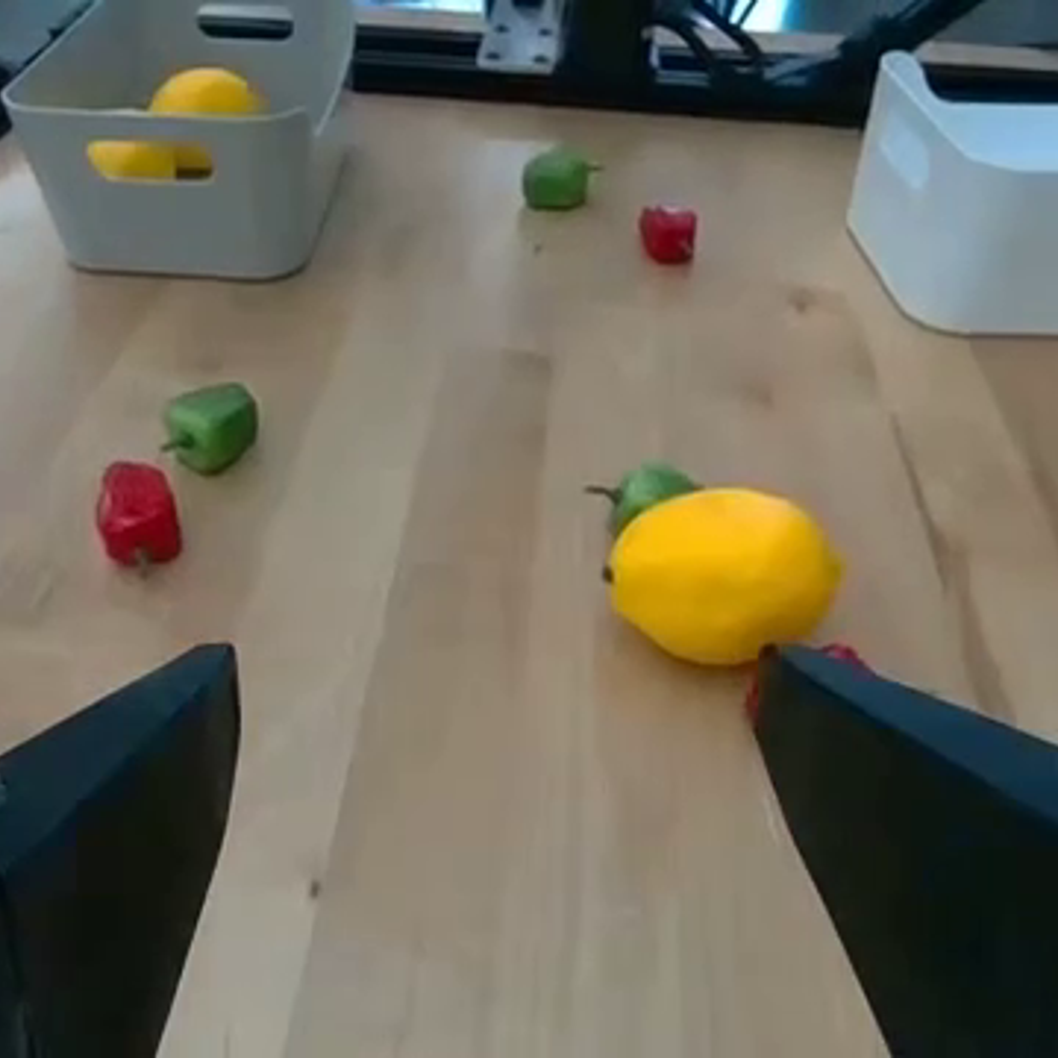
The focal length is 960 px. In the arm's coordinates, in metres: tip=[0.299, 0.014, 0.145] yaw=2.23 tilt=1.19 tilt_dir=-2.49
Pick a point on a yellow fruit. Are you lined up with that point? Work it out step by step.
Yellow fruit: at (721, 559)
Spot straight below the gripper: below the picture
Offset right in the picture ≈ 0.081 m
Offset up in the picture ≈ 0.136 m
Picture right, in the arm's axes = (cos(yaw), sin(yaw)) = (cos(2.23), sin(2.23)) = (-0.612, 0.790)
Picture up, in the arm's axes = (-sin(yaw), cos(yaw)) = (-0.790, -0.612)
Move = offset right × picture right + offset up × picture up = 0.081 × (-0.612, 0.790) + 0.136 × (-0.790, -0.612) = (-0.157, -0.019) m
Goal = tip + move = (0.299, 0.014) + (-0.157, -0.019) = (0.142, -0.005) m
Length of the move = √((-0.157)² + (-0.019)²) = 0.158 m
Lined up (within 0.02 m)? 0.158 ≥ 0.02, so no
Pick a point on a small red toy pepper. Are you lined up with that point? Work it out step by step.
Small red toy pepper: at (671, 224)
Spot straight below the gripper: below the picture
Offset right in the picture ≈ 0.118 m
Offset up in the picture ≈ 0.388 m
Picture right, in the arm's axes = (cos(yaw), sin(yaw)) = (cos(2.23), sin(2.23)) = (-0.612, 0.790)
Picture up, in the arm's axes = (-sin(yaw), cos(yaw)) = (-0.790, -0.612)
Move = offset right × picture right + offset up × picture up = 0.118 × (-0.612, 0.790) + 0.388 × (-0.790, -0.612) = (-0.379, -0.144) m
Goal = tip + move = (0.299, 0.014) + (-0.379, -0.144) = (-0.080, -0.130) m
Length of the move = √((-0.379)² + (-0.144)²) = 0.405 m
Lined up (within 0.02 m)? 0.405 ≥ 0.02, so no
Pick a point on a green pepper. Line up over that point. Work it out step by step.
Green pepper: at (213, 424)
Spot straight below the gripper: below the picture
Offset right in the picture ≈ -0.084 m
Offset up in the picture ≈ 0.223 m
Picture right, in the arm's axes = (cos(yaw), sin(yaw)) = (cos(2.23), sin(2.23)) = (-0.612, 0.790)
Picture up, in the arm's axes = (-sin(yaw), cos(yaw)) = (-0.790, -0.612)
Move = offset right × picture right + offset up × picture up = -0.084 × (-0.612, 0.790) + 0.223 × (-0.790, -0.612) = (-0.125, -0.203) m
Goal = tip + move = (0.299, 0.014) + (-0.125, -0.203) = (0.174, -0.189) m
Length of the move = √((-0.125)² + (-0.203)²) = 0.238 m
Lined up before moving (within 0.02 m)? 0.238 ≥ 0.02, so no
